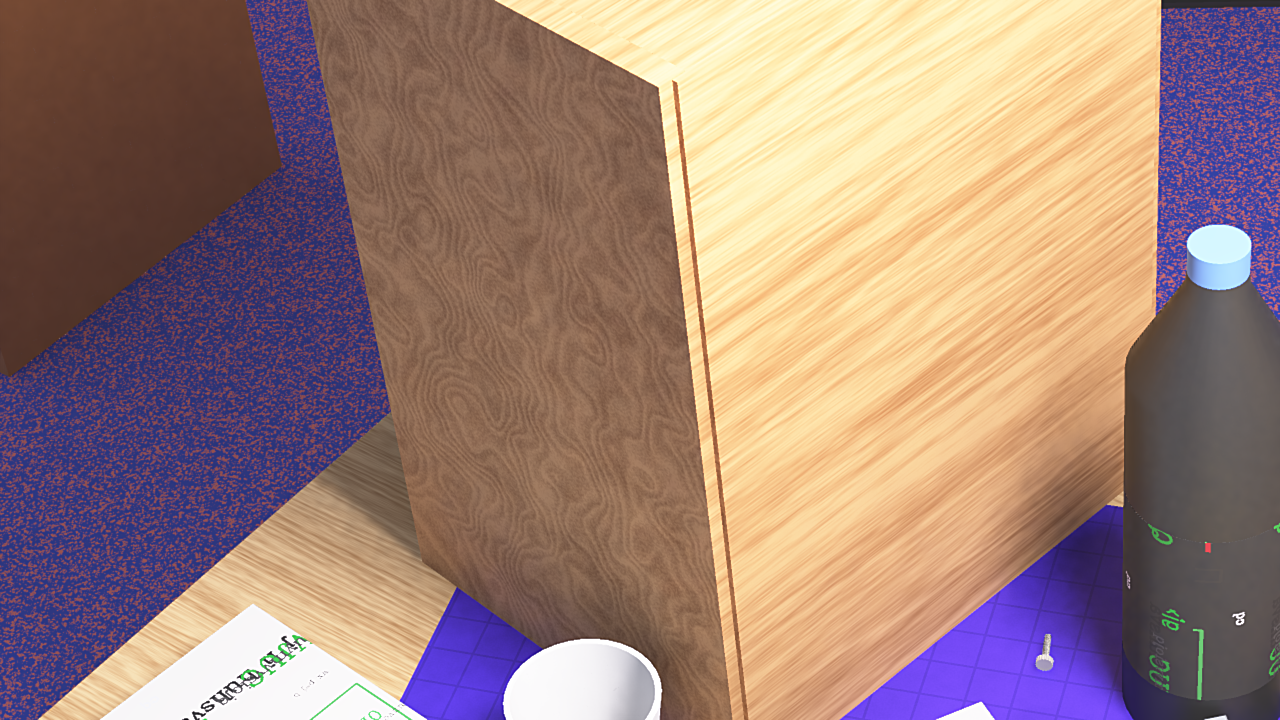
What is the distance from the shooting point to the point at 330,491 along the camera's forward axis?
1.80 m

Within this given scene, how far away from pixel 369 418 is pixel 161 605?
11.88 inches

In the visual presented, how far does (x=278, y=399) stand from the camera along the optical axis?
2949 millimetres

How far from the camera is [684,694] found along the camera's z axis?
5.154 ft

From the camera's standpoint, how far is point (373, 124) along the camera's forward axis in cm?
150.1

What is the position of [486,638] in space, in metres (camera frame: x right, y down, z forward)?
(-0.088, 0.160, 1.688)

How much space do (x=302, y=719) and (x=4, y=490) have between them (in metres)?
1.38

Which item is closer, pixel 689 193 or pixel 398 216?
pixel 689 193

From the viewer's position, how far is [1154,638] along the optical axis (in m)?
1.53

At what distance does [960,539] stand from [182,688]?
1.426ft

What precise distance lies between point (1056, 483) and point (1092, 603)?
71 mm

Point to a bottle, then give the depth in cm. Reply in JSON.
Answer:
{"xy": [1203, 496], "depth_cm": 145.1}

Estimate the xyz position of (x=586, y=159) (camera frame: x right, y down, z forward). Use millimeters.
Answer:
(-25, -93, 1360)

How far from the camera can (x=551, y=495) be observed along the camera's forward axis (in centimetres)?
156.7

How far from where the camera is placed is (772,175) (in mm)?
1360

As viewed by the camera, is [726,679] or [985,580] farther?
[985,580]

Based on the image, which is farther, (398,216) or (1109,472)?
(1109,472)

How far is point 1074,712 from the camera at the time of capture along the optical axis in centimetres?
160.0
